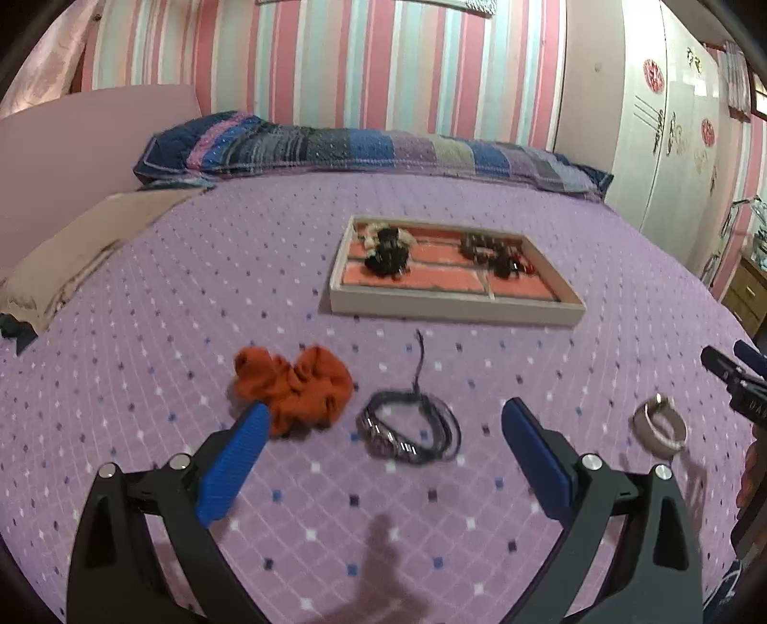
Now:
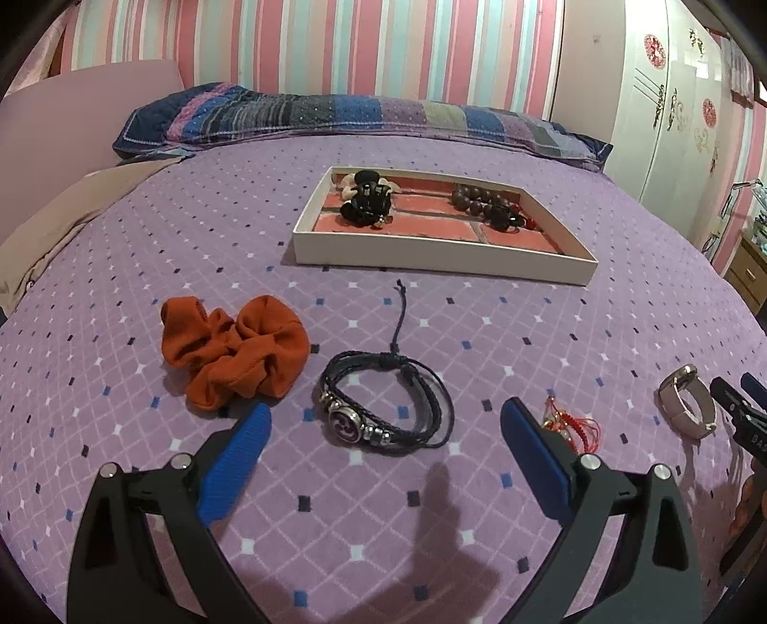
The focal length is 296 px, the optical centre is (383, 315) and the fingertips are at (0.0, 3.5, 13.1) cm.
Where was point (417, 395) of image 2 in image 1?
[434, 422]
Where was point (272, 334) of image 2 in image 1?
[327, 378]
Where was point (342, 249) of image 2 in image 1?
[371, 303]
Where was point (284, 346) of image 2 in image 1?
[335, 387]
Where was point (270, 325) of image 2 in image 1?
[322, 370]
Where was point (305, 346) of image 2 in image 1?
[349, 386]
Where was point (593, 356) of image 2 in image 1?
[575, 391]
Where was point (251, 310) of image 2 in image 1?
[307, 358]
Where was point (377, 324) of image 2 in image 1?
[402, 368]
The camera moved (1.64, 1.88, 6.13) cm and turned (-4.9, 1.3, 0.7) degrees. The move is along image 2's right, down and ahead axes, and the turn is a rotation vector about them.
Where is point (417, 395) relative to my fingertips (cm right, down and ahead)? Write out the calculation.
Same point in image 1: (434, 422)
Lens distortion: too large to triangulate
Estimated depth ≈ 17.4 cm
Right of the camera ≈ 2.0 cm
Down from the camera ≈ 4.9 cm
Offset = (right, down, depth) - fingertips = (2.0, 4.9, 17.4) - (0.0, 3.5, 13.1) = (2.0, 1.4, 4.3) cm
Is that point where the fingertips would close? no
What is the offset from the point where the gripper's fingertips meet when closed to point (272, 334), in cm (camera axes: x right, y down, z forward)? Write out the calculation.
Same point in image 1: (327, 378)
Lens distortion: too large to triangulate
Estimated depth ≈ 16.4 cm
Right of the camera ≈ -6.5 cm
Down from the camera ≈ 1.1 cm
Offset = (right, down, depth) - fingertips = (-6.5, 1.1, 16.4) - (0.0, 3.5, 13.1) = (-6.5, -2.4, 3.3) cm
Is that point where the fingertips would close? no
